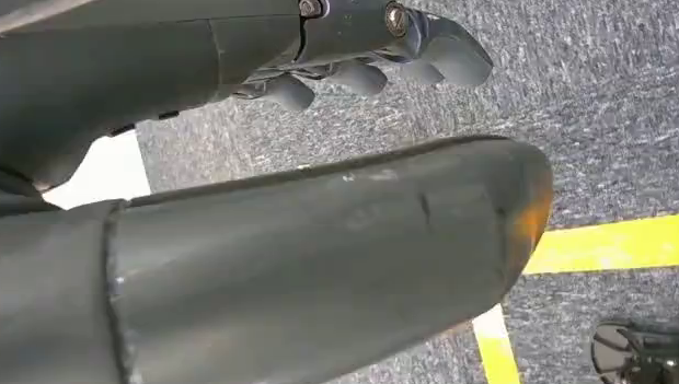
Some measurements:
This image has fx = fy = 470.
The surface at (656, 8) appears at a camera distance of 45.5 cm.
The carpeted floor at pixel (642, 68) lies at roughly 47.4 cm from the camera.
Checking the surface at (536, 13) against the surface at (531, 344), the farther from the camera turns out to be the surface at (531, 344).
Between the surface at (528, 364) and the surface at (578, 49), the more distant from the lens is the surface at (528, 364).
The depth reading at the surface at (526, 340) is 63.3 cm.
